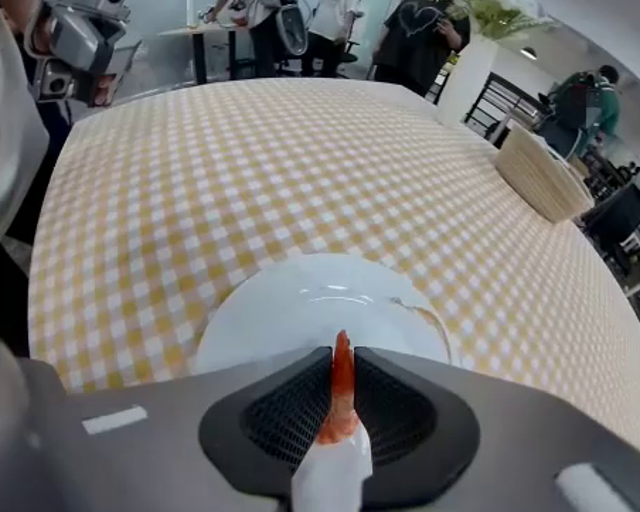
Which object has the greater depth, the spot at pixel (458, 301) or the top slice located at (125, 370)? not in the image
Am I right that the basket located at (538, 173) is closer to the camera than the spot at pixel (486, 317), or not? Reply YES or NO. NO
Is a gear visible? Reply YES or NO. NO
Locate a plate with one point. (309, 306)
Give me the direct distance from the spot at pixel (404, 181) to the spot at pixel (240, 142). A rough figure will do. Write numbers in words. twenty centimetres
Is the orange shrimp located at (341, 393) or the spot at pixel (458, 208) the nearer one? the orange shrimp located at (341, 393)
